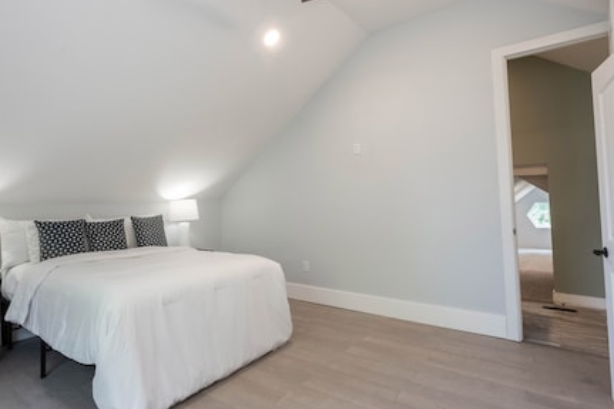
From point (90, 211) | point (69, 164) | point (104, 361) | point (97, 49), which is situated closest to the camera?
point (104, 361)

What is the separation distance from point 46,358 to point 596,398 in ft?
11.8

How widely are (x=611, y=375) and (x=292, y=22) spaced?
3.23 meters

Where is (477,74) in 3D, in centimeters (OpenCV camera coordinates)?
(143, -113, 324)

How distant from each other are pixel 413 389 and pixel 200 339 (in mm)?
1351

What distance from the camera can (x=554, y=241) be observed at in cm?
437

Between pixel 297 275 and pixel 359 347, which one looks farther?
pixel 297 275

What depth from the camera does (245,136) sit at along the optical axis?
13.3ft

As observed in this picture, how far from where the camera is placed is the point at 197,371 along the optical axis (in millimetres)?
2175

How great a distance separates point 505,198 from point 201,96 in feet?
8.85

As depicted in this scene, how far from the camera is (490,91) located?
3.19 metres

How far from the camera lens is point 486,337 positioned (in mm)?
3242

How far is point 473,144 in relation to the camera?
328 centimetres

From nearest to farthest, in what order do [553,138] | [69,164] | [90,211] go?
[69,164]
[90,211]
[553,138]

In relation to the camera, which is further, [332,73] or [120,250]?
[332,73]

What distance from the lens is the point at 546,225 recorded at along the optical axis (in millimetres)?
9098

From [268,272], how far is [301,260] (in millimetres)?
1502

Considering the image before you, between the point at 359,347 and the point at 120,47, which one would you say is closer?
the point at 120,47

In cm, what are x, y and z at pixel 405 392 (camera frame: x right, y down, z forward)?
(57, 113, 233)

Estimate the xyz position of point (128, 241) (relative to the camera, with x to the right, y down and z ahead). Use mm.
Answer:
(-1953, 398, 3701)

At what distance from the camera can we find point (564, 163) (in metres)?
4.28

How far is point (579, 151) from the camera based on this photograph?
165 inches

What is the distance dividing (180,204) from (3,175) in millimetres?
1828
